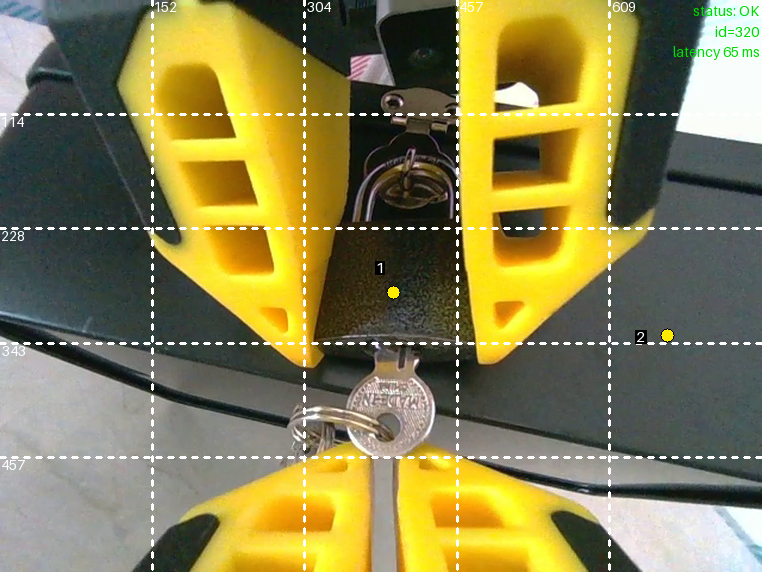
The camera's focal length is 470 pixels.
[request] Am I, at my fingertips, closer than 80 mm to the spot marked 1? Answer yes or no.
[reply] Yes.
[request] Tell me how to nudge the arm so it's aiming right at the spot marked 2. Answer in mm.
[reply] Right by 65 mm and up by 16 mm.
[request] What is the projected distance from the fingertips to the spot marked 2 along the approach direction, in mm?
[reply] About 22 mm.
